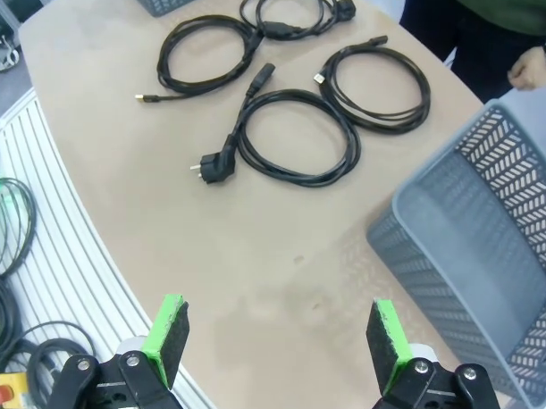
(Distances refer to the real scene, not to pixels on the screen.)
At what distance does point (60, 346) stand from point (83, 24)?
0.629 metres

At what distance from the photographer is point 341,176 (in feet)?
1.321

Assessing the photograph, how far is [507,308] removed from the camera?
1.159 ft

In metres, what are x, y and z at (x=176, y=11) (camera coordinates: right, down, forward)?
(-0.175, -0.357, 0.506)

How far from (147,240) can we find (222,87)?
0.793ft

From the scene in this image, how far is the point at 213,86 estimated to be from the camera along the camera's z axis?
43.6 cm

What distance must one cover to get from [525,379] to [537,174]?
254 millimetres

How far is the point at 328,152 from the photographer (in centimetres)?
42.0

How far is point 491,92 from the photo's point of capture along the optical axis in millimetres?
717

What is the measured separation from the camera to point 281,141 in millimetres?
424

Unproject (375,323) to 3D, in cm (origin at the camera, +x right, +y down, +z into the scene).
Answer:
(4.1, 4.7, 11.9)

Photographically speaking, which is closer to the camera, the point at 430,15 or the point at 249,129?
the point at 249,129

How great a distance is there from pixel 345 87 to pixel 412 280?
285 mm

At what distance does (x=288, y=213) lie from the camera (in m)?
0.397

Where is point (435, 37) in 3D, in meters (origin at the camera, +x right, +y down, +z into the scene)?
(0.438, -0.452, 0.721)

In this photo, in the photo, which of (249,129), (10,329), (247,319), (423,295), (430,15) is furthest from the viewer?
(430,15)

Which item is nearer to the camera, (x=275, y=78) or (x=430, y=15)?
(x=275, y=78)

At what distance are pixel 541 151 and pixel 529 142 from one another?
1.9 cm

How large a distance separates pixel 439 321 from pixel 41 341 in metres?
0.672

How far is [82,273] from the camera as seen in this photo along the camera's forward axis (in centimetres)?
51.7

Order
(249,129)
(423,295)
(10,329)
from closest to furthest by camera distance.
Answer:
(423,295) < (249,129) < (10,329)

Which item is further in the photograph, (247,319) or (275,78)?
(275,78)

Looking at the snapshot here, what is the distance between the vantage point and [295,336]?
1.165ft
